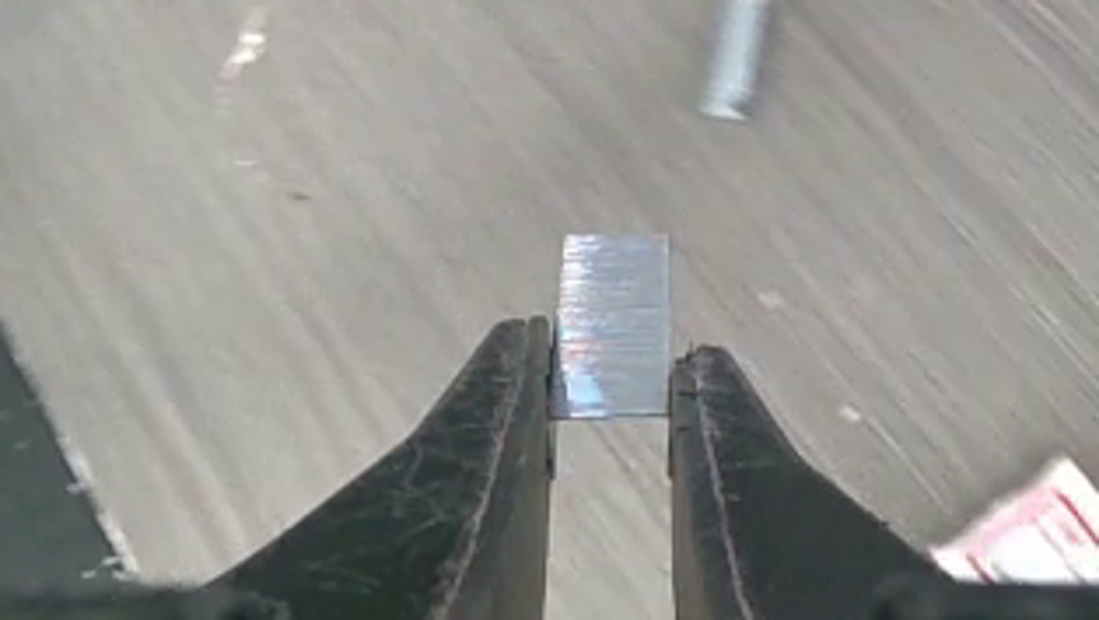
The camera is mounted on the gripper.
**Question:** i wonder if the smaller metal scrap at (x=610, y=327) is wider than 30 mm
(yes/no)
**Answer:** No.

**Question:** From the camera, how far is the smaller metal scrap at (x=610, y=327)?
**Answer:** 15.0 cm.

